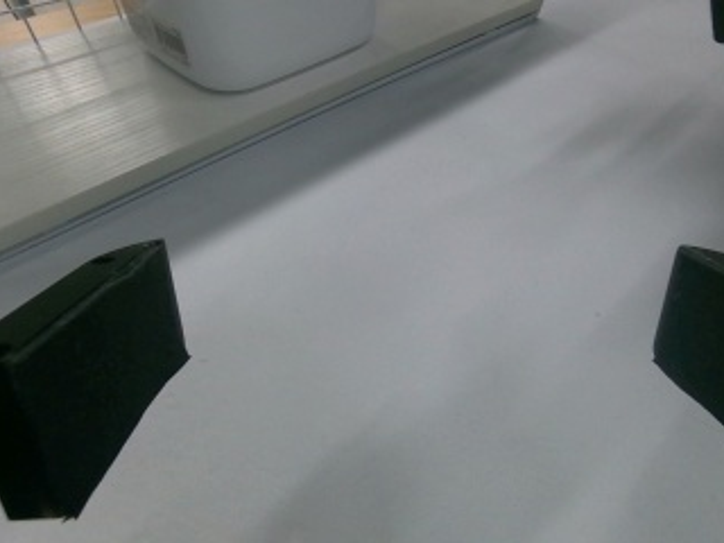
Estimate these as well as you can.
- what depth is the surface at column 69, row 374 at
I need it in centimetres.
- 6.8 cm.
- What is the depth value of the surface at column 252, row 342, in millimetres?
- 173 mm.
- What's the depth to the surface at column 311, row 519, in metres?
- 0.134 m.
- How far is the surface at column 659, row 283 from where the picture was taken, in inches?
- 7.4 in.
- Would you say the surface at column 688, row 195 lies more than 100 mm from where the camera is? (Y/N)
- Y.
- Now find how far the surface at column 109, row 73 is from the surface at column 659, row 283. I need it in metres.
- 0.288 m.
